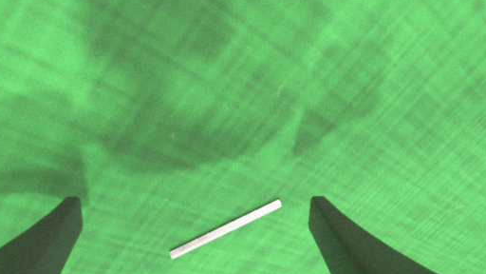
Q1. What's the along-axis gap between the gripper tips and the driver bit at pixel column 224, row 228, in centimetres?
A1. About 2.5 cm along the axis.

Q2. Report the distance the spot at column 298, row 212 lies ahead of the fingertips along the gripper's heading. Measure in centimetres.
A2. 3.9 cm.

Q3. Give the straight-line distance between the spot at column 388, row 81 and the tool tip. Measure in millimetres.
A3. Something like 94 mm.

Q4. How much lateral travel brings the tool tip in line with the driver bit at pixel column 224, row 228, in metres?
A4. Looks like 0.012 m to the right.

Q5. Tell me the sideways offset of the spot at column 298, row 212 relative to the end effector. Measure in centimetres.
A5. I'd say 4.9 cm to the right.

